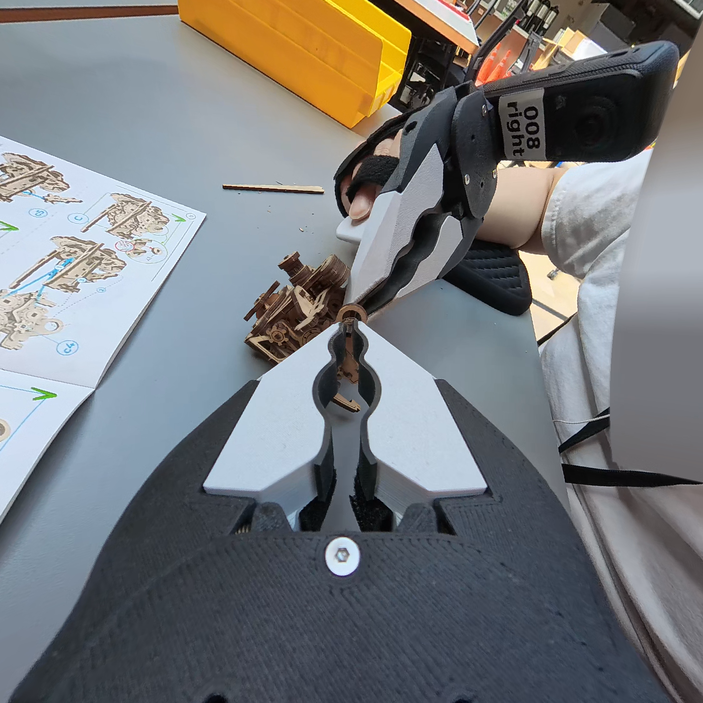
(1) Between the point at (x=591, y=389) and the grey table @ (x=152, y=133), how far is it?
(1) 86.4 cm (2) 44.4 cm
Solution: 2
(2) How far is the point at (x=407, y=353) from where the picture was taken?
(1) 23.9 cm (2) 16.0 cm
Solution: 1
(3) What's the range from the camera to the yellow bin @ (x=304, y=49)?
(1) 25.8 cm (2) 37.7 cm
Solution: 2
(4) What's the camera's distance to the grey table @ (x=152, y=133)?
(1) 25.5 cm (2) 55.8 cm
Solution: 1
(5) Which has the lower depth value, the loose wooden strip @ (x=272, y=187) or the open instruction booklet @ (x=76, y=266)?
(1) the open instruction booklet (2) the loose wooden strip
Solution: 1
(6) Say the depth of the point at (x=607, y=187).
(1) 62.9 cm (2) 13.9 cm (3) 133.8 cm (4) 29.5 cm
Solution: 4
(7) Please tell me the depth of the partly built wooden model @ (x=296, y=312) as seen from the camera.
(1) 7.0 cm (2) 10.4 cm (3) 4.7 cm (4) 15.6 cm
Solution: 4
